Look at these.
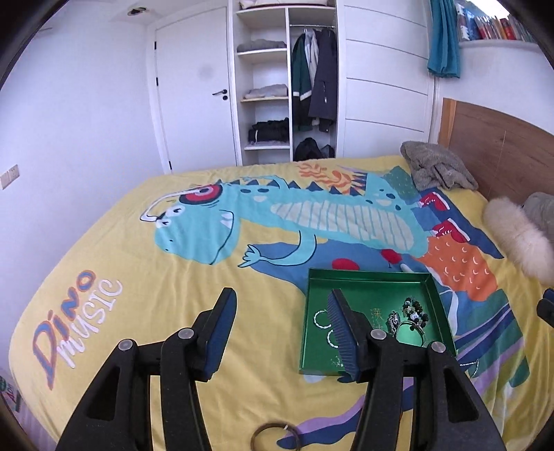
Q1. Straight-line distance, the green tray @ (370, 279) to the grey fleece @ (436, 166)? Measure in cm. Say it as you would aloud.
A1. fifty-eight centimetres

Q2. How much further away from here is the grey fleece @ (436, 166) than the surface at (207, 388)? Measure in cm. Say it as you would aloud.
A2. thirty-seven centimetres

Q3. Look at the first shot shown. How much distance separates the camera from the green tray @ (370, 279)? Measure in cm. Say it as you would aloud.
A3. forty-four centimetres

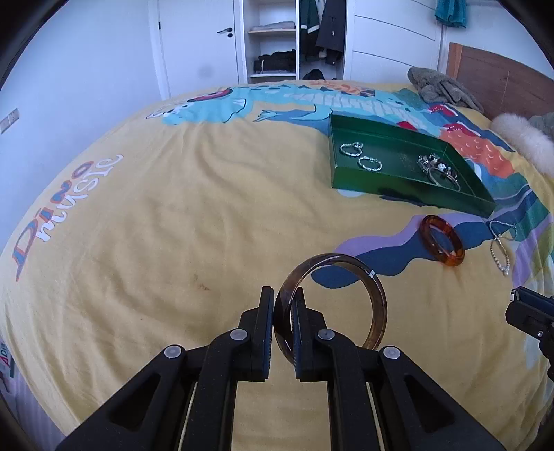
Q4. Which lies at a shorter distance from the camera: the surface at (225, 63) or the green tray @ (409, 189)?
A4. the green tray @ (409, 189)

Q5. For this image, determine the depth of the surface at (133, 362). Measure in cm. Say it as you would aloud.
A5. thirteen centimetres

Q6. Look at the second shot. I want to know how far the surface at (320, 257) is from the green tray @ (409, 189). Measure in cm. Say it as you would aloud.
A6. twenty centimetres

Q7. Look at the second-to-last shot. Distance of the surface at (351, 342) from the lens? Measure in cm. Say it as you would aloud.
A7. seven centimetres

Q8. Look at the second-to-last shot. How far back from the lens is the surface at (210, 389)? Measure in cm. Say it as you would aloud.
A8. twenty-seven centimetres

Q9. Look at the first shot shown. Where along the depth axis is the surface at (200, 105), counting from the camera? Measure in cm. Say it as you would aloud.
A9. one hundred seventy-three centimetres

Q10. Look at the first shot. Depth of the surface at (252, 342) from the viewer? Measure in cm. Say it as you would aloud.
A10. thirty-five centimetres

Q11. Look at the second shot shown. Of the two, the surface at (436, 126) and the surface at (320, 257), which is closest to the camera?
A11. the surface at (320, 257)

